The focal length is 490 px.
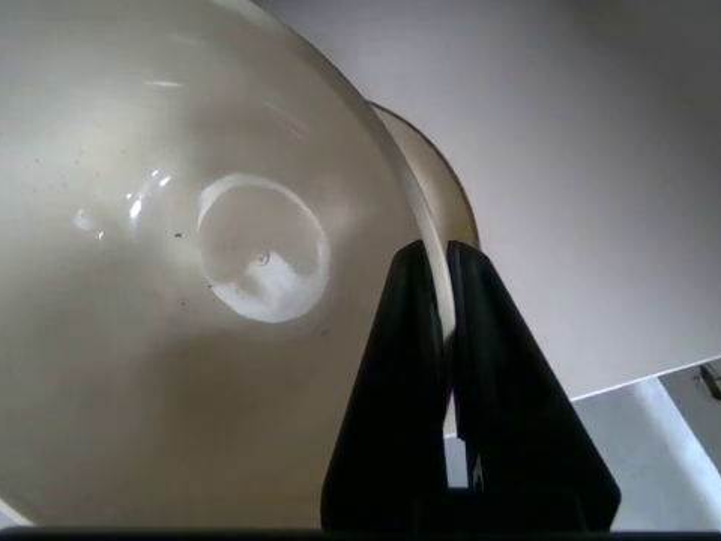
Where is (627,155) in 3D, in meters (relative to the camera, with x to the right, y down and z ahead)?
(0.096, -0.041, 0.169)

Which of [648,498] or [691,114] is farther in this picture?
[648,498]

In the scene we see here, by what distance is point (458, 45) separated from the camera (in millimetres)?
200

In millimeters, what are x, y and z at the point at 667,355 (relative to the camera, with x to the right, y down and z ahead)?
(101, 28, 155)

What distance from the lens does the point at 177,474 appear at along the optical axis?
174mm

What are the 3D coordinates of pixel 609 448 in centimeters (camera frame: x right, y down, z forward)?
(27.5, 19.7, 52.4)

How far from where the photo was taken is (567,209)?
6.80 inches

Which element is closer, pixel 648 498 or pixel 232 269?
pixel 232 269

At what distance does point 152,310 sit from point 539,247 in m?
0.143

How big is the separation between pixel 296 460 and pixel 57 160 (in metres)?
0.122

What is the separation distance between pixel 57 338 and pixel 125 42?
0.330 feet

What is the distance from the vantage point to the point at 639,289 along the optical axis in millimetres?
160

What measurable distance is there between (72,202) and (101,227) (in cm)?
1.2

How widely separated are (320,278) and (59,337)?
91 mm

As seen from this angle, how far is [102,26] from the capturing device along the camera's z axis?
0.453 ft

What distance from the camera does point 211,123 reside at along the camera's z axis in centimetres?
16.4

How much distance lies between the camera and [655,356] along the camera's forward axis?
0.509ft

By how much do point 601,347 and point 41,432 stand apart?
0.186 metres

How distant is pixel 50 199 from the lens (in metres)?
0.169

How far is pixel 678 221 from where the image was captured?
0.524ft

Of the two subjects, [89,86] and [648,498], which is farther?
[648,498]
